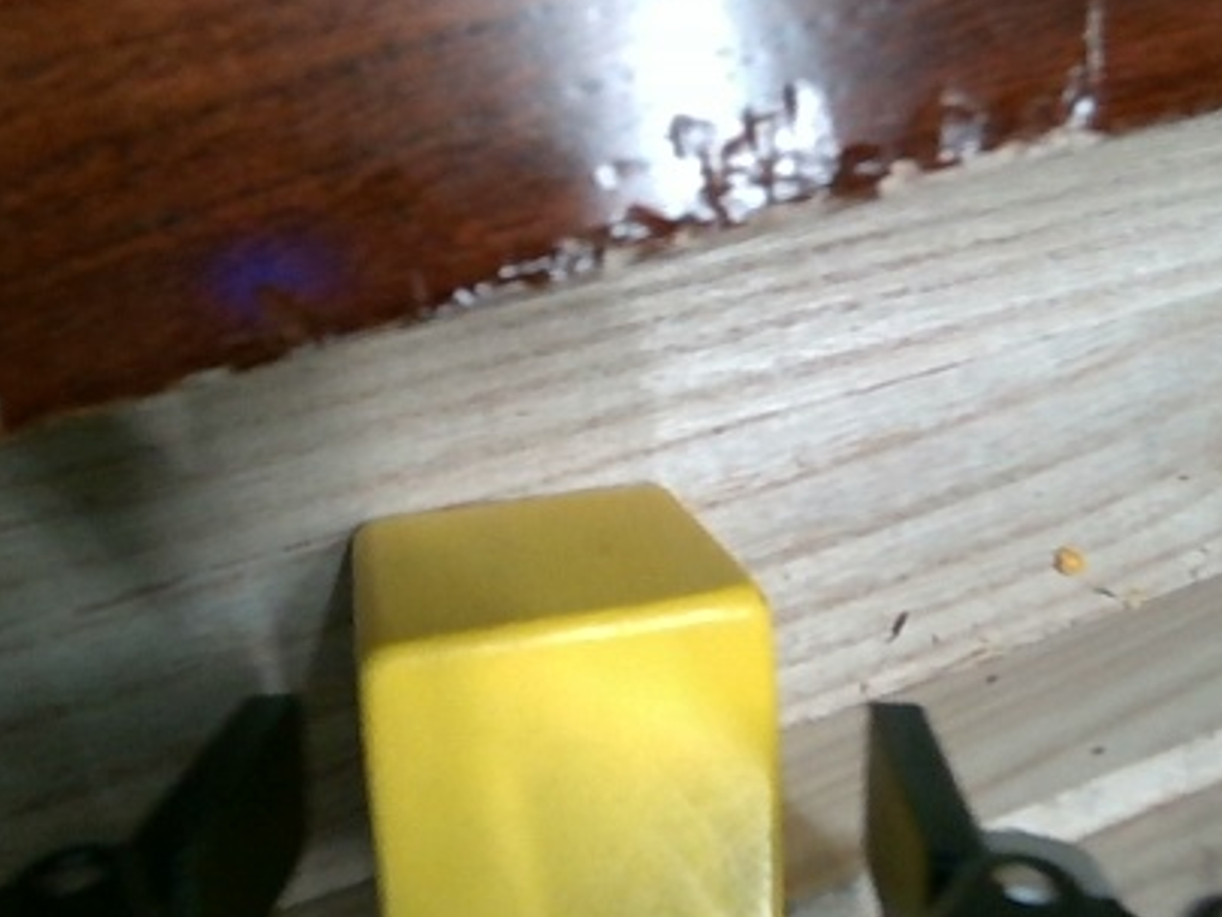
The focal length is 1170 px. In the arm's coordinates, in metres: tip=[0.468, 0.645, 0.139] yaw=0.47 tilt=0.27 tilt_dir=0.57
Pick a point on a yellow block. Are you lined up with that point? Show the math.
Yellow block: at (571, 743)
Going straight down, the gripper lands at: (594, 749)
Offset right in the picture ~ -0.008 m
Offset up in the picture ~ 0.014 m
Picture right, in the arm's axes = (cos(yaw), sin(yaw)) = (cos(0.47), sin(0.47)) = (0.892, 0.453)
Picture up, in the arm's axes = (-sin(yaw), cos(yaw)) = (-0.453, 0.892)
Move = offset right * picture right + offset up * picture up = -0.008 * (0.892, 0.453) + 0.014 * (-0.453, 0.892) = (-0.013, 0.009) m
New position = tip + move = (0.468, 0.645) + (-0.013, 0.009) = (0.455, 0.654) m
Length of the move = sqrt((-0.013)**2 + 0.009**2) = 0.016 m
Lined up (within 0.02 m)? 0.016 < 0.02, so yes
